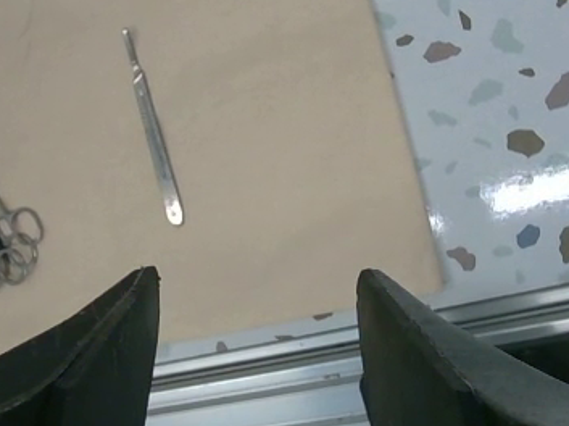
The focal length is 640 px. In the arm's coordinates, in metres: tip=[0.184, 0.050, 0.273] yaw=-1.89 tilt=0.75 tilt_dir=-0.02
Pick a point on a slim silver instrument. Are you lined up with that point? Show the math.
Slim silver instrument: at (155, 137)
Where the gripper would land if lowered straight down: (371, 167)
Error right in the image ≈ -0.146 m
Error up in the image ≈ 0.017 m
Image right, in the arm's axes = (cos(yaw), sin(yaw)) = (cos(-1.89), sin(-1.89)) = (-0.314, -0.949)
Image up, in the arm's axes = (-sin(yaw), cos(yaw)) = (0.949, -0.314)
Move = error right · image right + error up · image up = -0.146 · (-0.314, -0.949) + 0.017 · (0.949, -0.314) = (0.062, 0.133) m
New position = tip + move = (0.184, 0.050) + (0.062, 0.133) = (0.246, 0.183) m
Length of the move = √(0.062² + 0.133²) = 0.147 m
Lined up (within 0.02 m)? 0.147 ≥ 0.02, so no
